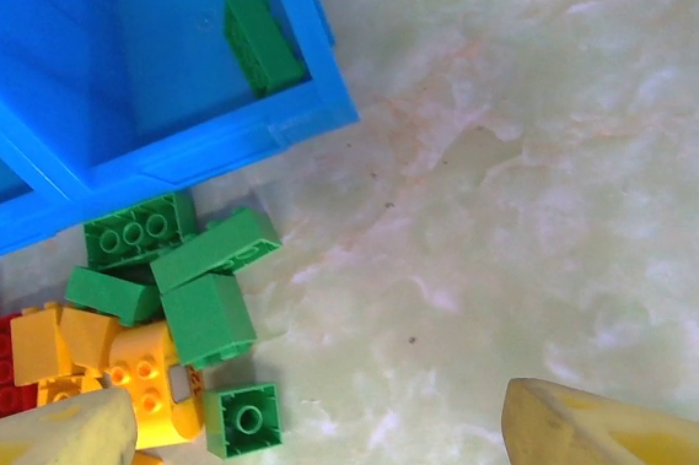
1. Which way should the green brick near (238, 241) slide to get farther from the centre of the photo, right or left?
left
2. To move the green lego near (241, 415) closer to the middle of the picture, which way would it have to go, right or left?
right
